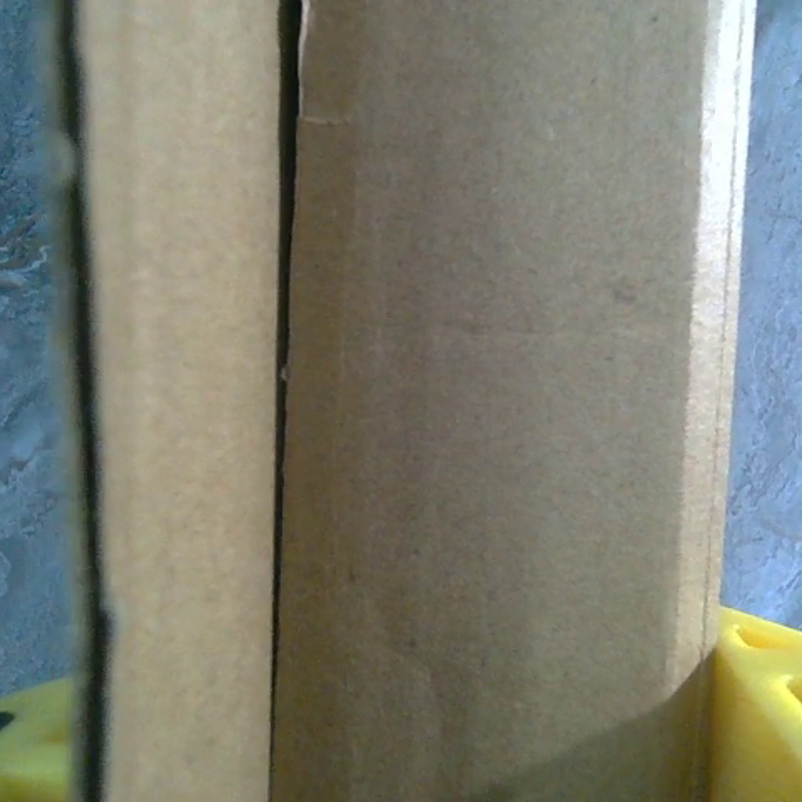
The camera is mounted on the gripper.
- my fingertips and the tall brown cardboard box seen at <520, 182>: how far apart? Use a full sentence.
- From the end effector fingertips to the tall brown cardboard box seen at <520, 182> it is 6.3 centimeters.
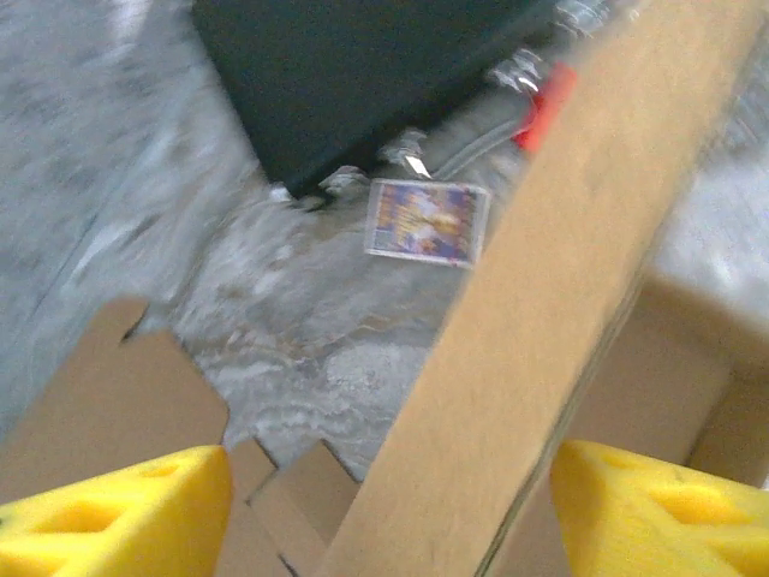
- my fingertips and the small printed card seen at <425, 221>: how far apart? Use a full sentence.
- From the end effector fingertips to the small printed card seen at <425, 221> it is 28.0 centimeters.
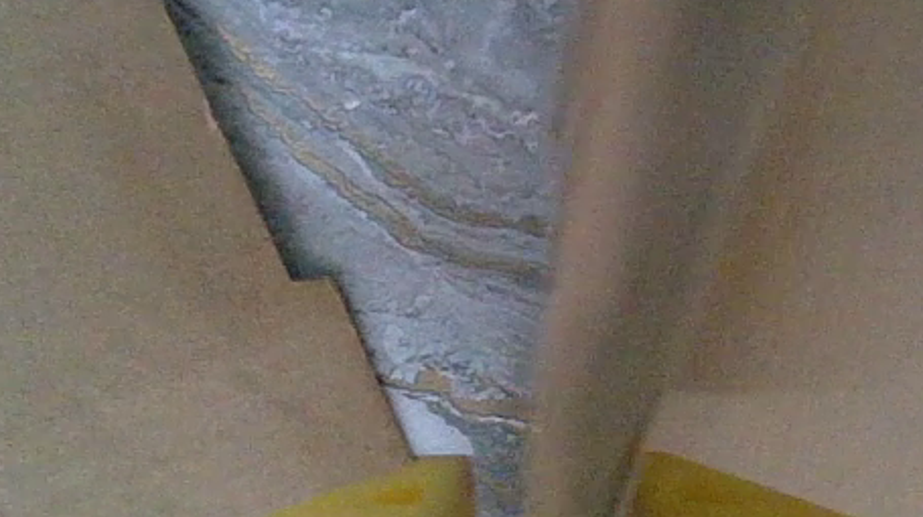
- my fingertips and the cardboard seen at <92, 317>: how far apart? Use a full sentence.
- From the end effector fingertips to the cardboard seen at <92, 317> it is 6.8 centimeters.
